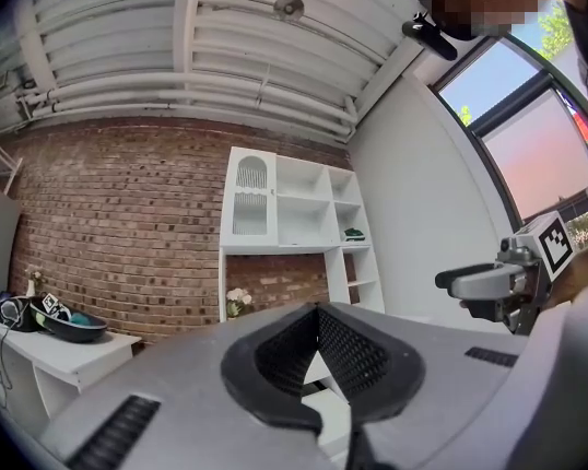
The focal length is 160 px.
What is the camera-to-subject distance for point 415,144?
40.81 inches

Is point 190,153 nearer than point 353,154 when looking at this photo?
Yes

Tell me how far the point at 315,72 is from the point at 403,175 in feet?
4.65

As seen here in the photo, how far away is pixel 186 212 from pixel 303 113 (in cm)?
138.7

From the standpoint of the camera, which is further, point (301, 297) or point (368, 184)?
point (368, 184)

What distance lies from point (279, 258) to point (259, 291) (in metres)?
0.28

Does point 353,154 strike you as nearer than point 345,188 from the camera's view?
No

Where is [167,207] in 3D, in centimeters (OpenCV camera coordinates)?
(-94.5, -18.5, 109.1)

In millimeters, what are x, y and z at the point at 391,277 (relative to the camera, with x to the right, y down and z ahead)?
(856, 395, 1305)

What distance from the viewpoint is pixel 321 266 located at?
1.36 metres

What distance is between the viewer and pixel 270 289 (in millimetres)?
1179

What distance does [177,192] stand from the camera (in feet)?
3.74

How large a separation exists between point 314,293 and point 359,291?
373mm

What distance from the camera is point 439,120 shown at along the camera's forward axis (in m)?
0.80

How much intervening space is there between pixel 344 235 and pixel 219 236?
90.2cm

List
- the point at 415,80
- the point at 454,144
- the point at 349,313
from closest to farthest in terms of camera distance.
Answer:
the point at 349,313 → the point at 454,144 → the point at 415,80

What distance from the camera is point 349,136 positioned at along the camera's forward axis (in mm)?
1626

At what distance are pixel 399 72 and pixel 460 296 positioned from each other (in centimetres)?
207.9

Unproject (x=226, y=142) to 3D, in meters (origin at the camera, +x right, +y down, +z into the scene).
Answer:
(-0.660, -0.856, 1.393)

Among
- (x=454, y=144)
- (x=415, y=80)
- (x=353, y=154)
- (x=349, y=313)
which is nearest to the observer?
(x=349, y=313)

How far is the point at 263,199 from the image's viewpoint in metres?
0.99

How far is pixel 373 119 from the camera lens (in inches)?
57.62

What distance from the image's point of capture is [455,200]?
2.615 ft
